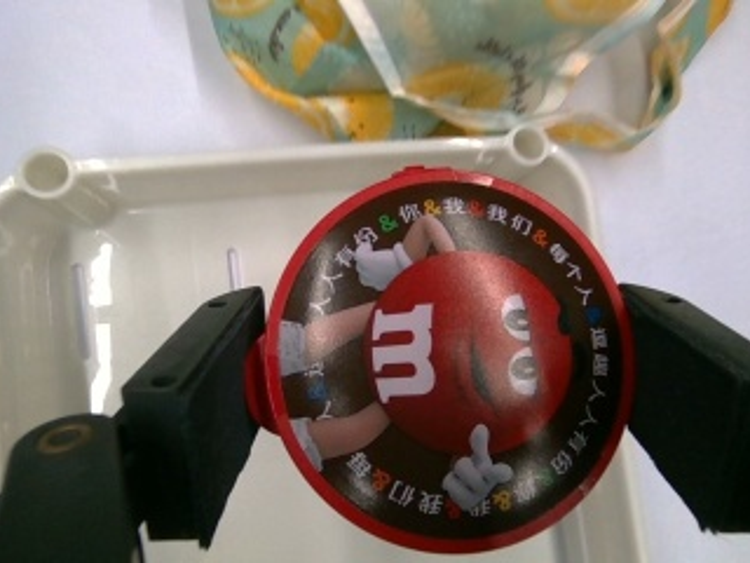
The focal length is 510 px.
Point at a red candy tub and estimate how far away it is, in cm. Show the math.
Location: (451, 362)
Opposite edges: (268, 361), (631, 361)
Span in the image = 631 - 268 = 363 px
Physical span: about 6.1 cm
Depth = focal length * physical span / span in the image = 510 * 6.1 / 363 = 8.6 cm
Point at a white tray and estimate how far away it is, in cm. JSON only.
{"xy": [15, 306], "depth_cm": 16.5}
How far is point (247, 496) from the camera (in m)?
0.19
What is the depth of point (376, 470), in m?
0.08
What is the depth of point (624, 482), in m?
0.19
